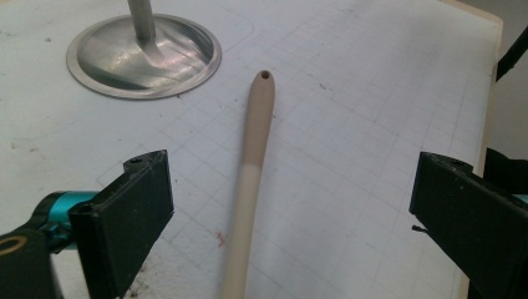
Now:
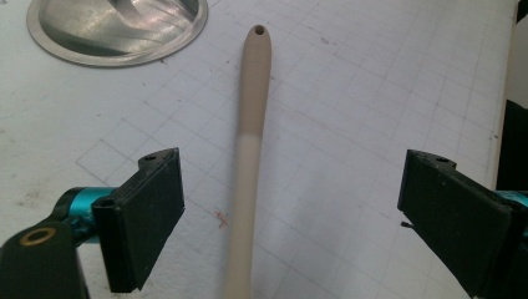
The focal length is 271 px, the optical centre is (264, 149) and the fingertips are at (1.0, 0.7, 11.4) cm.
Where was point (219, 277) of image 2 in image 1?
[216, 292]
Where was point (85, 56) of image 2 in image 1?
[112, 89]
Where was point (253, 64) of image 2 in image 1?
[258, 103]
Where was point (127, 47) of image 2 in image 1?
[149, 83]
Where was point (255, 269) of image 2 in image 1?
[249, 286]
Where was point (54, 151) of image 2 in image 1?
[78, 169]
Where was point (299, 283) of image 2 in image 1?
out of view
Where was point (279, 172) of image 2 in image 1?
[275, 200]
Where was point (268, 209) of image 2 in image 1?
[263, 233]
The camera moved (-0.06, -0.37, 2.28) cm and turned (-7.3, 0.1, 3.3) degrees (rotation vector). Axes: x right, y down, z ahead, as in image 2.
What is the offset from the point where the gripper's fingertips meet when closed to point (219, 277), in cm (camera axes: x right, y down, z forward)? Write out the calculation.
Same point in image 1: (216, 292)
Lens distortion: small
With the camera's turn undone = (216, 292) rotated by (7.3, -0.1, -3.3) degrees = (225, 253)
Parallax in y = 253 - 277 = -24 px
Pixels from centre = 253 - 149 = 104 px
Depth = (focal length * move down - pixels from centre * move ahead) / parallax = (271 * (-0.37) - 104 * 2.28) / (-24) = (-100.27 - 237.12) / (-24) = -337.39 / (-24) = 14.1 cm
Right of the camera = (x - centre x) * depth / focal length = (219 - 264) * 14.1 / 271 = -2.3 cm
Down from the camera = (y - centre y) * depth / focal length = (277 - 149) * 14.1 / 271 = 6.7 cm
From the fingertips = (right, down, depth) - fingertips = (-2.3, 6.7, 14.1) - (1.0, 0.7, 11.4) = (-3.3, 6.0, 2.7) cm
Would closing now pinch that exact spot? no
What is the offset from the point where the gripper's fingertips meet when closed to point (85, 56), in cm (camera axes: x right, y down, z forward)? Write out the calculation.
Same point in image 1: (112, 89)
Lens distortion: small
With the camera's turn undone = (112, 89) rotated by (7.3, -0.1, -3.3) degrees = (102, 61)
Parallax in x = 102 - 85 = 17 px
Pixels from centre = 102 - 264 = -162 px
Depth = (focal length * move right - pixels from centre * move ahead) / parallax = (271 * (-0.06) - (-162) * 2.28) / 17 = (-16.26 - (-369.36)) / 17 = 353.1 / 17 = 20.8 cm
Right of the camera ≈ -13.9 cm
Down from the camera ≈ -7.2 cm
From the fingertips = (right, down, depth) - fingertips = (-13.9, -7.2, 20.8) - (1.0, 0.7, 11.4) = (-14.9, -7.9, 9.4) cm
Would closing now pinch that exact spot? no
